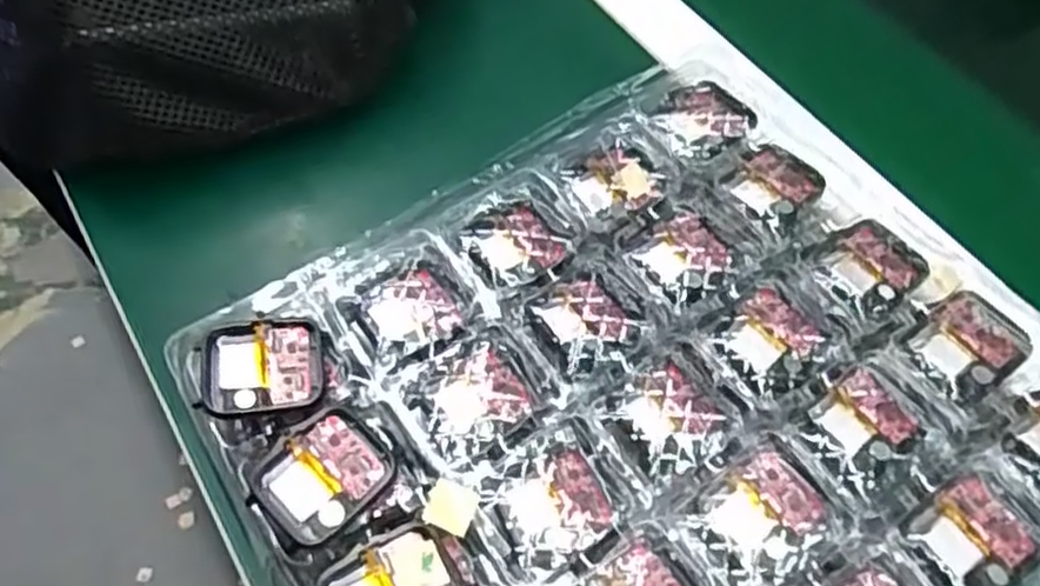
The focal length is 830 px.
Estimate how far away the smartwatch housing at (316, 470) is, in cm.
28.6
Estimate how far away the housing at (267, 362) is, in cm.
30.7
